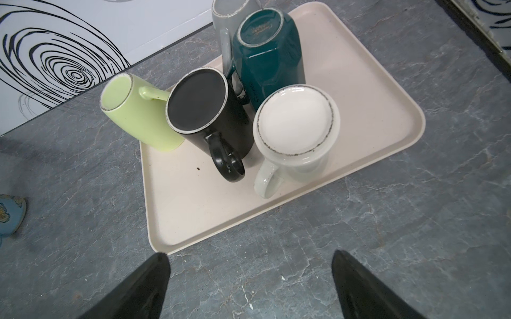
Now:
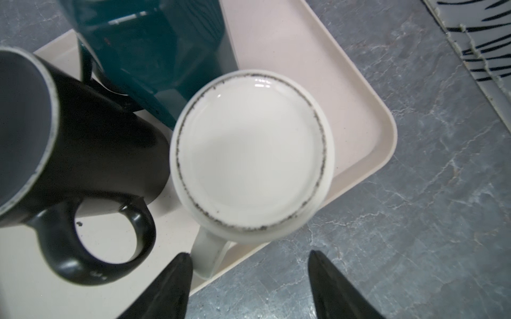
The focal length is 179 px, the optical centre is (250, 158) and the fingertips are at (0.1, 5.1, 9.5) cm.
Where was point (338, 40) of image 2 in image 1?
[382, 61]
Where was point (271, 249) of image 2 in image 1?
[316, 199]
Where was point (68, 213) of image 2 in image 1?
[219, 137]
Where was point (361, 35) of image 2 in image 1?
[402, 56]
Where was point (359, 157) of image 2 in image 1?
[393, 141]
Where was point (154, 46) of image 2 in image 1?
[269, 64]
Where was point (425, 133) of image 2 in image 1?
[458, 127]
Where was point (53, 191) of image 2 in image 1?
[213, 128]
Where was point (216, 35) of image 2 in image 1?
[296, 60]
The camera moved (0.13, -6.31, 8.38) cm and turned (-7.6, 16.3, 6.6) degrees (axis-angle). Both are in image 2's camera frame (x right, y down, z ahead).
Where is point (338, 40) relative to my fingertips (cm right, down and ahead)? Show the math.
Match in image 1: (382, 61)
Lens distortion: small
With the camera's turn undone = (382, 61) rotated by (7.6, -16.3, -6.6) degrees = (311, 34)
Shift in x = 311 − 338 = -27 px
Pixels from centre = 311 − 250 = 61 px
Depth = (focal length × move right − pixels from centre × move ahead) / shift = (179 × 0.13 − 61 × 8.38) / (-27) = (23.27 − 511.18) / (-27) = -487.91 / (-27) = 18.1 cm
Right of the camera ≈ 9.0 cm
Down from the camera ≈ -11.3 cm
Offset = (right, down, depth) − fingertips = (9.0, -11.3, 18.1) − (0.1, 5.1, 9.5) = (8.9, -16.4, 8.6) cm
Would closing now pinch that exact spot? no
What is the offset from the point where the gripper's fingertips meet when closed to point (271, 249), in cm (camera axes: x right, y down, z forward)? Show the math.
Match in image 1: (316, 199)
Lens distortion: small
With the camera's turn undone = (316, 199) rotated by (7.6, -16.3, -6.6) degrees = (264, 168)
Shift in y = 168 − 249 = -81 px
Pixels from centre = 168 − 158 = 10 px
Depth = (focal length × move down − pixels from centre × move ahead) / shift = (179 × (-6.31) − 10 × 8.38) / (-81) = (-1129.49 − 83.8) / (-81) = -1213.29 / (-81) = 15.0 cm
Right of the camera ≈ 1.8 cm
Down from the camera ≈ 7.1 cm
Offset = (right, down, depth) − fingertips = (1.8, 7.1, 15.0) − (0.1, 5.1, 9.5) = (1.7, 2.0, 5.5) cm
Would closing now pinch that exact spot? no
